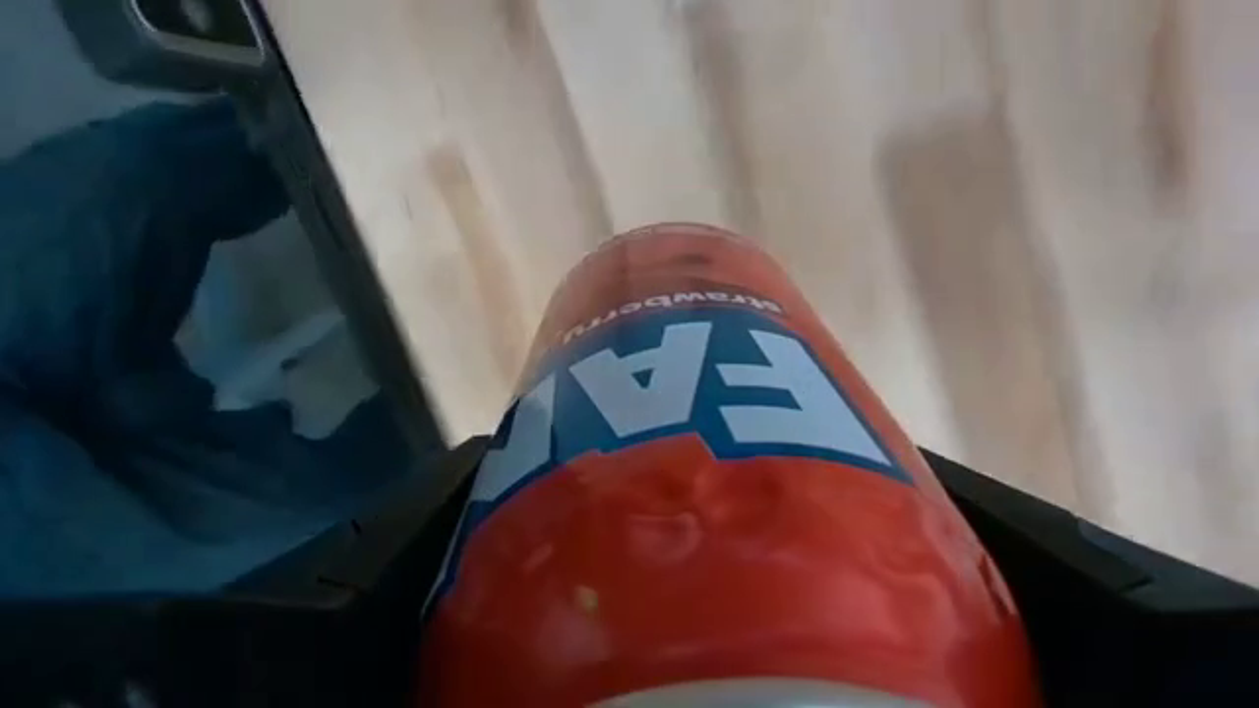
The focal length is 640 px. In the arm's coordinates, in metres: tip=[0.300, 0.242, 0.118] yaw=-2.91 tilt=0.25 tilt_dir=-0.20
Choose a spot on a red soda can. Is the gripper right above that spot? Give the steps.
Red soda can: pixel (719, 490)
Spot straight below the gripper: (750, 321)
Offset right in the image ≈ 0.008 m (measured parallel to the ground, though from here the point appears left of the landing spot)
Offset up in the image ≈ 0.019 m (measured parallel to the ground, though from here the point appears below the landing spot)
Image right, in the arm's axes = (cos(yaw), sin(yaw)) = (cos(-2.91), sin(-2.91)) = (-0.973, -0.230)
Image up, in the arm's axes = (-sin(yaw), cos(yaw)) = (0.230, -0.973)
Move = offset right × image right + offset up × image up = 0.008 × (-0.973, -0.230) + 0.019 × (0.230, -0.973) = (-0.003, -0.020) m
Target = tip + move = (0.300, 0.242) + (-0.003, -0.020) = (0.297, 0.222) m
Length of the move = √((-0.003)² + (-0.020)²) = 0.02022 m
Lined up (within 0.02 m)? 0.02022 ≥ 0.02, so no
